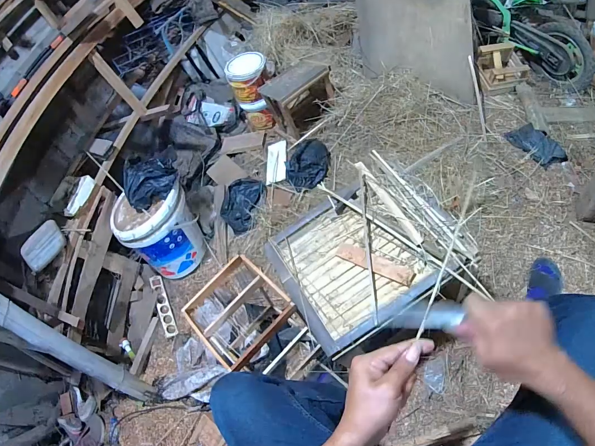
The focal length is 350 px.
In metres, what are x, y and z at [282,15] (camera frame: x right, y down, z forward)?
(-0.145, -1.224, 1.770)

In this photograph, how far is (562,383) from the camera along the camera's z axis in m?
0.251

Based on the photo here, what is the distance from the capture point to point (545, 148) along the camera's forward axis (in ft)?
3.386

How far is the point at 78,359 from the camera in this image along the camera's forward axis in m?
0.878

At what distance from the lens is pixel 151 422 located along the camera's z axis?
983 millimetres

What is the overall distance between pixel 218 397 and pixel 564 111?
166.8cm

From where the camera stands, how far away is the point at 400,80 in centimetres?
134.1

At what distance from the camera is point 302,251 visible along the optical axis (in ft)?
2.713

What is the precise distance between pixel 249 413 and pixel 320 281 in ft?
1.147

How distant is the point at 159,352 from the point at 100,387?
0.385 m

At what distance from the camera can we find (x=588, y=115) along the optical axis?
1.081 meters

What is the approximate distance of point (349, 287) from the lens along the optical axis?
2.413 feet

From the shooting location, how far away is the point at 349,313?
70.3 cm

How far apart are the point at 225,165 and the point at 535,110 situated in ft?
4.522

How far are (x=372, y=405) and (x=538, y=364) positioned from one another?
18.8 cm

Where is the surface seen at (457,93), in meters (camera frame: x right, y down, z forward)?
(0.676, -0.601, 1.340)

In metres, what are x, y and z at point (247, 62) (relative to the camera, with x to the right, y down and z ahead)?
(-0.247, -0.710, 1.405)

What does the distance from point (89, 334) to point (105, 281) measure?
278 millimetres
